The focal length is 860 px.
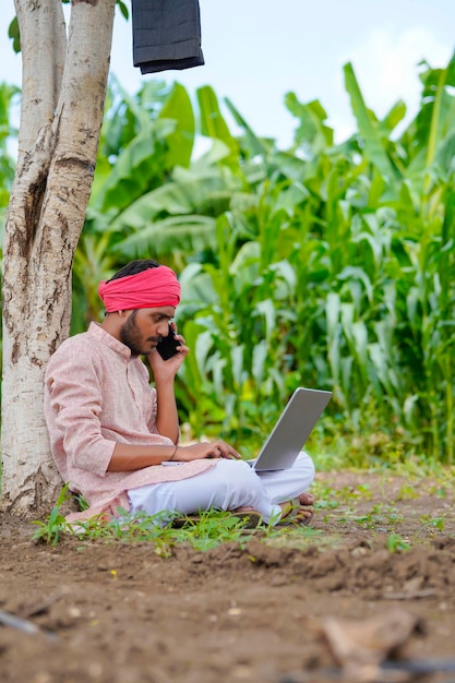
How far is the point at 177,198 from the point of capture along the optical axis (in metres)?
10.6

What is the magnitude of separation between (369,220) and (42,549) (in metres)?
4.55

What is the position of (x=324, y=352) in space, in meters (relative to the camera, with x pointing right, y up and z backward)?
(0.83, -0.10, -7.39)

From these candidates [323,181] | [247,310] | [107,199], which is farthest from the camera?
[107,199]

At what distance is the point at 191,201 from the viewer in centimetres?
1070

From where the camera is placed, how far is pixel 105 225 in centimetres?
1045

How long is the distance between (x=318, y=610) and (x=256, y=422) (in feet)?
17.3

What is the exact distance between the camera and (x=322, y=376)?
23.9 ft

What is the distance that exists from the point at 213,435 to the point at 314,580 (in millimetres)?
6186

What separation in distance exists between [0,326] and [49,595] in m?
8.27

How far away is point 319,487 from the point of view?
5.90 metres

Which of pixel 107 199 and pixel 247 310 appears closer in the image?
pixel 247 310

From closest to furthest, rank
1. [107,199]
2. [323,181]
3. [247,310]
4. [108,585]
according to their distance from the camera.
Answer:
[108,585]
[247,310]
[323,181]
[107,199]

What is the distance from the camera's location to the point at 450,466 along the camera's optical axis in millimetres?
6574

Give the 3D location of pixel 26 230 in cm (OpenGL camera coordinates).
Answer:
(-91, 50, -391)

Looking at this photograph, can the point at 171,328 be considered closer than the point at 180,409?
Yes

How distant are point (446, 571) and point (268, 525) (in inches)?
41.6

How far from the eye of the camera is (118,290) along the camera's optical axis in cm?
370

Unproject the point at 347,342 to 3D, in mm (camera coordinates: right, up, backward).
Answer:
(977, -4, -7000)

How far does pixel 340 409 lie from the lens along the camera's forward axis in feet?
24.2

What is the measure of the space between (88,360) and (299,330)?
386 cm

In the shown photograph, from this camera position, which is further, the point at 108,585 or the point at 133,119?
the point at 133,119

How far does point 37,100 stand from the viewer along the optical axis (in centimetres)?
402
